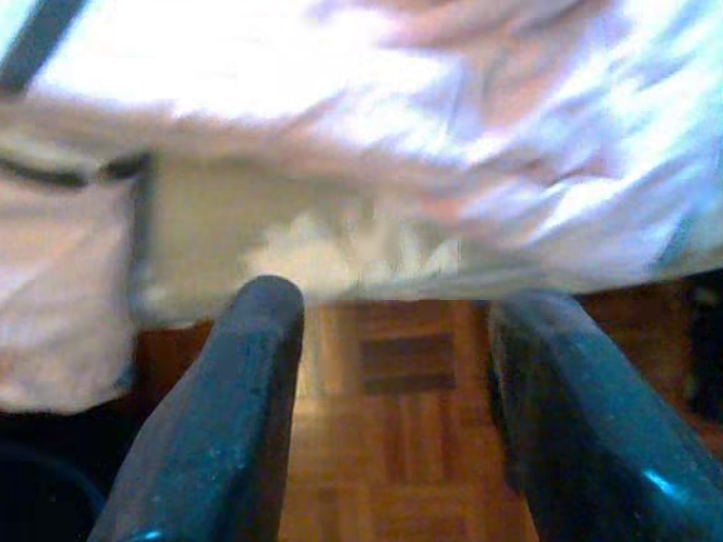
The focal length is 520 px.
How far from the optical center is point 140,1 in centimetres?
18.4

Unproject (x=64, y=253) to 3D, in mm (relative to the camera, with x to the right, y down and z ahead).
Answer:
(-135, -8, 228)

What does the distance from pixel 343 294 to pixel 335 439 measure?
473 mm

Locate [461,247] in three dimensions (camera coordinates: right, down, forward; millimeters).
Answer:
(45, -10, 231)

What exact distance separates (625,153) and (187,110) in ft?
0.552

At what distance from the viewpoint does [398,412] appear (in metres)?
0.680

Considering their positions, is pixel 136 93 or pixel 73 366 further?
pixel 73 366

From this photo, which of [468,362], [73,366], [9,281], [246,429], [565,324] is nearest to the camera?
[246,429]

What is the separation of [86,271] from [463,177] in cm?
17.6

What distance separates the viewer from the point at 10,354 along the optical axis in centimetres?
24.8

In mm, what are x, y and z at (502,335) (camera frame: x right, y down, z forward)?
(27, 13, 98)

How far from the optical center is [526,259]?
22.7cm

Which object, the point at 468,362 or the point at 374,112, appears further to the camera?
the point at 468,362

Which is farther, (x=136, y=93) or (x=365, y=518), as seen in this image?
(x=365, y=518)

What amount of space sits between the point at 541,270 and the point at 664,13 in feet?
0.367

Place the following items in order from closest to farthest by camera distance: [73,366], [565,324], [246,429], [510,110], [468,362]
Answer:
1. [246,429]
2. [565,324]
3. [510,110]
4. [73,366]
5. [468,362]

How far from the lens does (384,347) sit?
66.9cm

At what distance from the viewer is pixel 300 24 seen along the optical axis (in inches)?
7.40

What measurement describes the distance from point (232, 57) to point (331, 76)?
36 mm

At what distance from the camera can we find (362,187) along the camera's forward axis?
200 mm

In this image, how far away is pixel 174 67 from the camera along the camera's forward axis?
6.97 inches

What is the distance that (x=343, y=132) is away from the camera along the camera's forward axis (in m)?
0.185

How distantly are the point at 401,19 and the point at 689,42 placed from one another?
115mm
